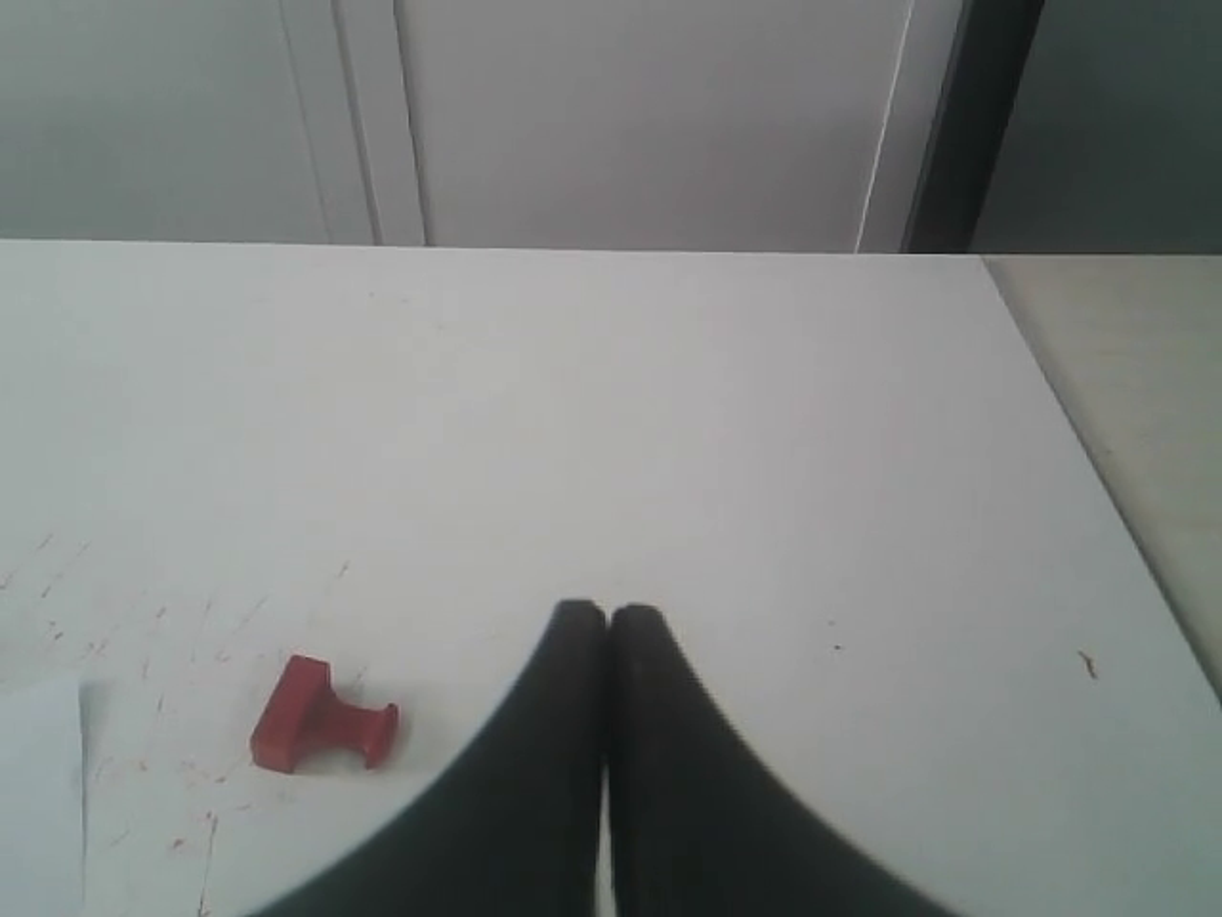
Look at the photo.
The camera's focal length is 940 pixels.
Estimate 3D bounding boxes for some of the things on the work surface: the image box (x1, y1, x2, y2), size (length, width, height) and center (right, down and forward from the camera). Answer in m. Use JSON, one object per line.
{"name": "red plastic block", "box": [250, 655, 399, 774], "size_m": [0.050, 0.041, 0.023], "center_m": [-0.116, 0.112, 0.399]}

